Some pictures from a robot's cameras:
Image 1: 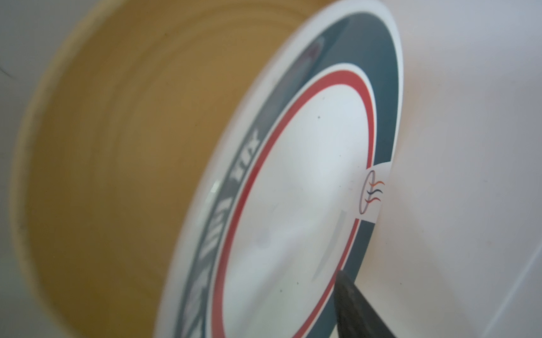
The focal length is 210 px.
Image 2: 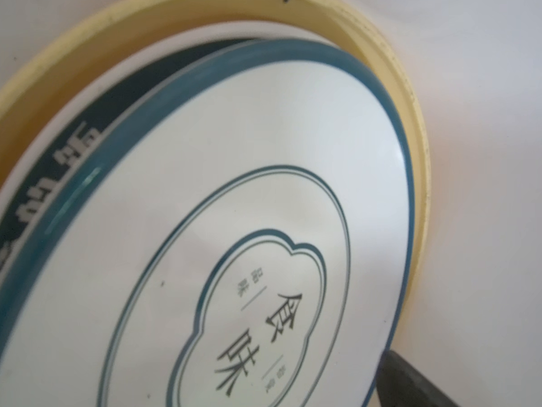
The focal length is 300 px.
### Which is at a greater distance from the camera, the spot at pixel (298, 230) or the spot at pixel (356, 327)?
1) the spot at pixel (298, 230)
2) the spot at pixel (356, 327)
2) the spot at pixel (356, 327)

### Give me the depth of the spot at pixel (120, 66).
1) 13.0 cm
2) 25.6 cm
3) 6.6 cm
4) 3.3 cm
3) 6.6 cm

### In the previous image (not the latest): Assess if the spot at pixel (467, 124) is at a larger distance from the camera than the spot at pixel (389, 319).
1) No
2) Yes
1) No

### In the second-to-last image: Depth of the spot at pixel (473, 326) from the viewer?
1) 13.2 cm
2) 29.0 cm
1) 13.2 cm

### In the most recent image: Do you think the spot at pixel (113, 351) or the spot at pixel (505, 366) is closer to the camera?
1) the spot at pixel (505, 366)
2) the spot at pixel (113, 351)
2) the spot at pixel (113, 351)

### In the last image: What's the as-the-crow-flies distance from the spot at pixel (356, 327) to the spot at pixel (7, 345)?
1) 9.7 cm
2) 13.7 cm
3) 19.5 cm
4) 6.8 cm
2) 13.7 cm

